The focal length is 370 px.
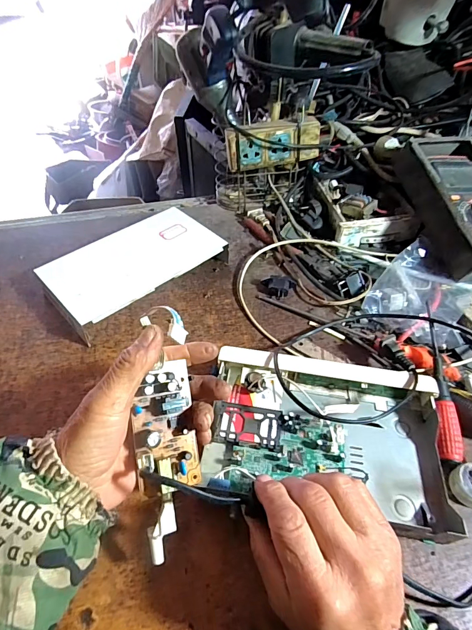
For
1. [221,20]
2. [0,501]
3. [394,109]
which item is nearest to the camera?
[0,501]

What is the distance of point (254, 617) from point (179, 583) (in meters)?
0.06

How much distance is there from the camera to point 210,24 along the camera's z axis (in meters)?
0.43

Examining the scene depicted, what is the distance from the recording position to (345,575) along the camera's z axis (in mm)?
210

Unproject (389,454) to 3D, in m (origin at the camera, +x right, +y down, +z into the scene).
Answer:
(0.149, 0.136, 0.354)

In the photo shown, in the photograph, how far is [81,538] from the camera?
0.751 ft

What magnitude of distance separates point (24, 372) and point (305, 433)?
12.26 inches

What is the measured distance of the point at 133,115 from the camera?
2.30 metres

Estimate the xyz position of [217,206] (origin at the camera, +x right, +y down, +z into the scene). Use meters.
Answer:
(-0.032, -0.190, 0.638)

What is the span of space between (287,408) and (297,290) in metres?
0.19

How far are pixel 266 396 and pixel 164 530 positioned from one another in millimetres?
157

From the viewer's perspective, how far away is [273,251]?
54.9cm

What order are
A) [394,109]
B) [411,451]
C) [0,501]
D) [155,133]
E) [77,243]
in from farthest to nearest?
[155,133] → [394,109] → [77,243] → [411,451] → [0,501]

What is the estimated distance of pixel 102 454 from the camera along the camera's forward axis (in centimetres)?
24.6

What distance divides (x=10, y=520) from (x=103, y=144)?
8.704 ft

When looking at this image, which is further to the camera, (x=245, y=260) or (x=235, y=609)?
(x=245, y=260)

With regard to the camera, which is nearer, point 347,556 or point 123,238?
point 347,556

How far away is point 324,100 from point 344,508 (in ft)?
2.25

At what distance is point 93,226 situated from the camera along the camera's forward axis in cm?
60.2

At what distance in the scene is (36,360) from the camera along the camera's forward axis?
1.368 ft

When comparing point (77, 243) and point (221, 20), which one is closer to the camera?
point (221, 20)

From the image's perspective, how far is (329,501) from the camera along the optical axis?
9.43 inches

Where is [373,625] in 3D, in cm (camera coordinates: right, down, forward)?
(8.0, 18.0, 21.2)
